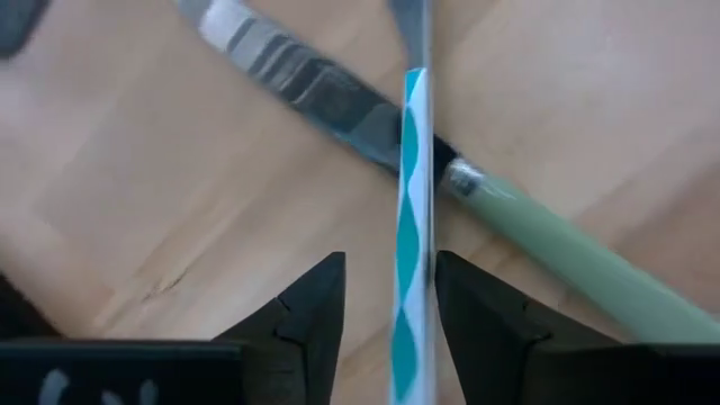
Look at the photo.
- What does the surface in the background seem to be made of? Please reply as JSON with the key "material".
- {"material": "wood"}
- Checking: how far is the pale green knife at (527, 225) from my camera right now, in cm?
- 10.9 centimeters
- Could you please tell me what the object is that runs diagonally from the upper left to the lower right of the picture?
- A knife with a pale green handle
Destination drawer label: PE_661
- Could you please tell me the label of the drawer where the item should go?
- PE_661
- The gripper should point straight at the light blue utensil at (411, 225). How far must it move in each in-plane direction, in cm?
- 0.4 centimeters to the right / 1.4 centimeters up
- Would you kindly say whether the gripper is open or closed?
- Open
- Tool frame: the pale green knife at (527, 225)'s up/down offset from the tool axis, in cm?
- 1.3 centimeters up
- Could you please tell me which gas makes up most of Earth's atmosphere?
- Nitrogen
